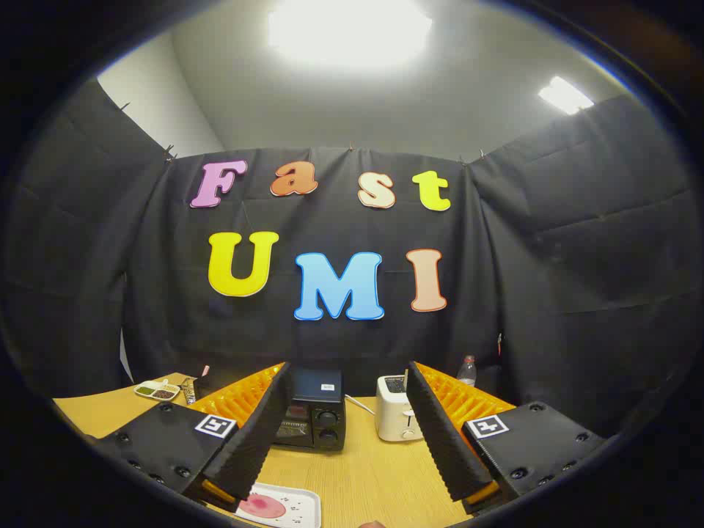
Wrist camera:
[request] How much more distant than the point at column 247, row 343 is the point at column 282, row 196?
[reply] It's 195 mm deeper.
[request] For this photo, is the point at column 272, row 237 or the point at column 538, row 302 closer to the camera?
[reply] The closer one is the point at column 538, row 302.
[request] Is the point at column 286, row 172 less than 2100 mm away from where the picture was taken? (Y/N)
[reply] Y.
[request] Less than 510 mm between the lens and the point at column 354, row 336? (Y/N)
[reply] N.
[request] How far from the camera would you say the point at column 466, row 249 is?
[reply] Its depth is about 948 mm.
[request] If I drew a straight line from the point at column 354, row 336 to the point at column 538, row 302, how long would it be?
[reply] It comes to 709 mm.
